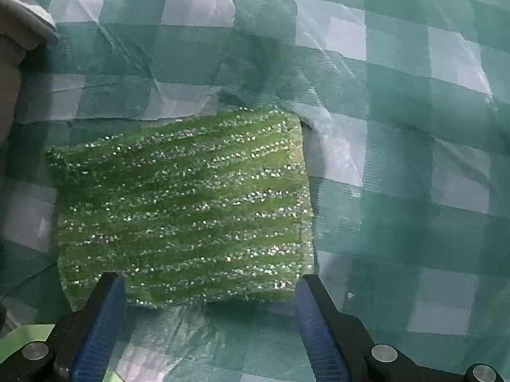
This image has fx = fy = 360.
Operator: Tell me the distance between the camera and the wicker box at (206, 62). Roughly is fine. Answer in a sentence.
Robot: I can't find the wicker box in this picture.
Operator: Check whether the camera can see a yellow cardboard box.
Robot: No
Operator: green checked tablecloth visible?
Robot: Yes
